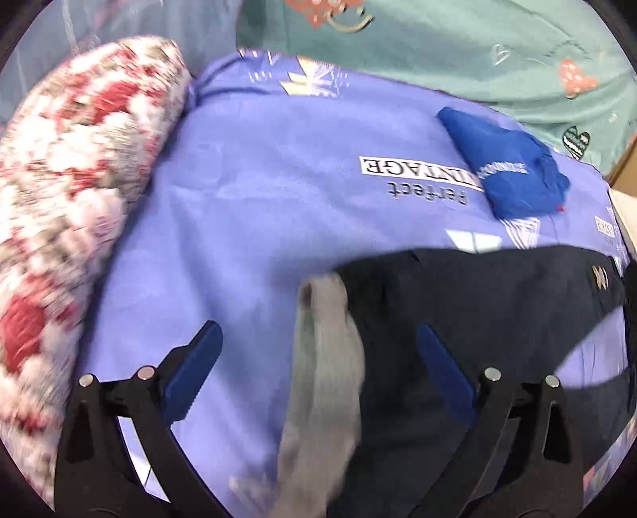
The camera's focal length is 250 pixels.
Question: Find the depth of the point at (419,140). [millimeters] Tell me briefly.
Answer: The point at (419,140) sits 289 millimeters from the camera.

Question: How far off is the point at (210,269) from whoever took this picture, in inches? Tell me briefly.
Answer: The distance from the camera to the point at (210,269) is 8.0 inches.

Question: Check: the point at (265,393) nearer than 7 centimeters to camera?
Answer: No

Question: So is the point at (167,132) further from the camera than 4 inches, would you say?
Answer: Yes

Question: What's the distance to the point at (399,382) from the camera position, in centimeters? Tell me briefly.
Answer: The camera is separated from the point at (399,382) by 15.2 centimeters.

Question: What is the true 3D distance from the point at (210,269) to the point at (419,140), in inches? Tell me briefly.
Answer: As the crow flies, the point at (210,269) to the point at (419,140) is 11.9 inches.

